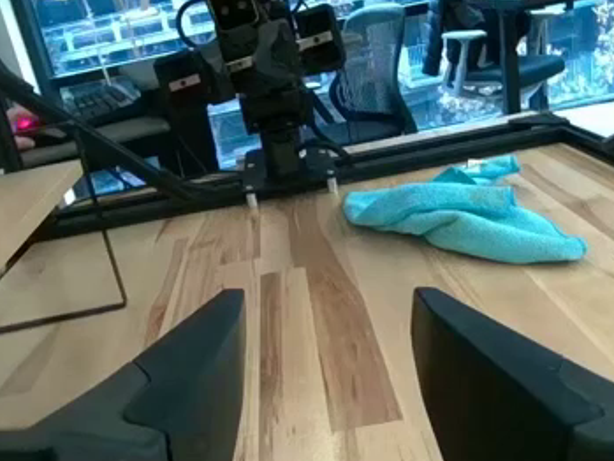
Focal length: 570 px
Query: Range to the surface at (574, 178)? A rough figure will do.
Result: 2 feet
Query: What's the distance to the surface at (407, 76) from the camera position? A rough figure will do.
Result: 12 feet
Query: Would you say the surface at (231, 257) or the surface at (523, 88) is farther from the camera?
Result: the surface at (523, 88)
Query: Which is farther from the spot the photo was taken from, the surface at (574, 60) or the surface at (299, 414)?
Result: the surface at (574, 60)
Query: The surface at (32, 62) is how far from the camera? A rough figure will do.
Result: 12 feet
